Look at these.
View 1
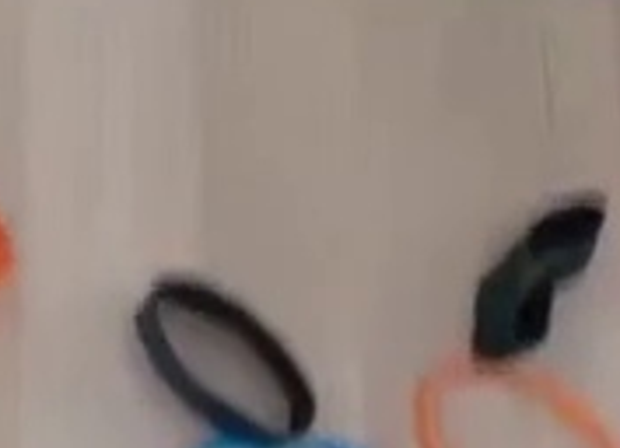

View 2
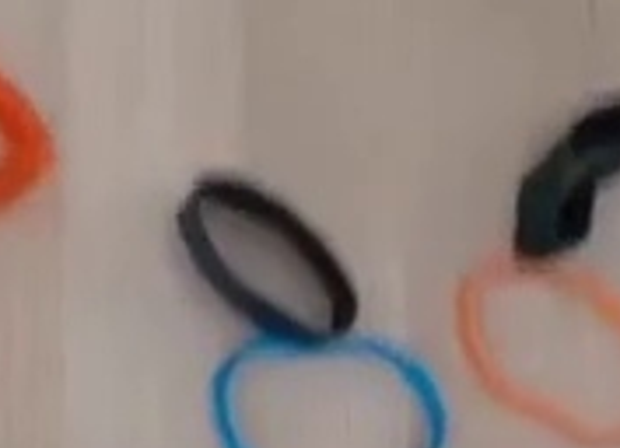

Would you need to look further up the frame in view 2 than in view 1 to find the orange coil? Yes
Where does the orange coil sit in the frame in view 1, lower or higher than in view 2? Lower
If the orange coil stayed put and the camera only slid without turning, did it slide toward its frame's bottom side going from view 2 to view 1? No
